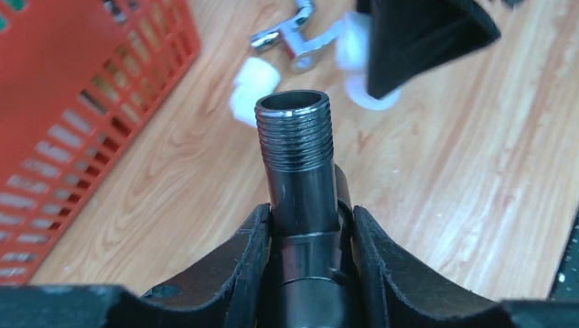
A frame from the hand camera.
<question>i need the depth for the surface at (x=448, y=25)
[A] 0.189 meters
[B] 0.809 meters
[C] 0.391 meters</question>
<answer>[A] 0.189 meters</answer>
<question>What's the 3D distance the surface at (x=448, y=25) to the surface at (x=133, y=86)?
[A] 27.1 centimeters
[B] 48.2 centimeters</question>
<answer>[A] 27.1 centimeters</answer>
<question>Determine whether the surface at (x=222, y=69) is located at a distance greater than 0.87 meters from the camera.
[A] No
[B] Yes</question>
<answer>[A] No</answer>
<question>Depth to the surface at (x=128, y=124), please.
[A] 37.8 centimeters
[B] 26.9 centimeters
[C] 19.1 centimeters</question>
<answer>[A] 37.8 centimeters</answer>
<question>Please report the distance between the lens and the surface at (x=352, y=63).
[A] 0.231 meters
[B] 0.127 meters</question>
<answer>[A] 0.231 meters</answer>
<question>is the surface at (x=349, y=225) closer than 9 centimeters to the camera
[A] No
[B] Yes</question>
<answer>[A] No</answer>
